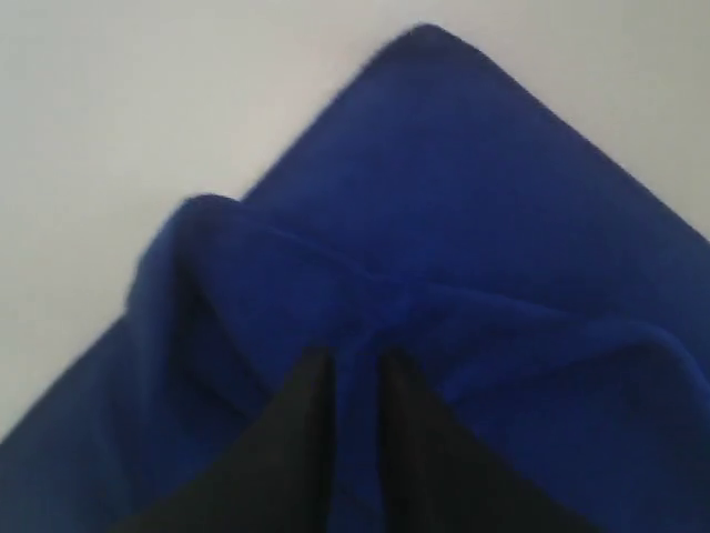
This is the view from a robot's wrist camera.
> Is the camera more than 10cm away from the spot at pixel (113, 103)? Yes or no?
yes
> How far from the camera would you say the spot at pixel (221, 463) is? Tell me briefly.
The scene depth at the spot at pixel (221, 463) is 7.3cm.
> Estimate how far the spot at pixel (180, 62) lies from the spot at pixel (113, 103) in the physical scene. Answer in a sentence.
As the crow flies, the spot at pixel (113, 103) to the spot at pixel (180, 62) is 3.9cm.
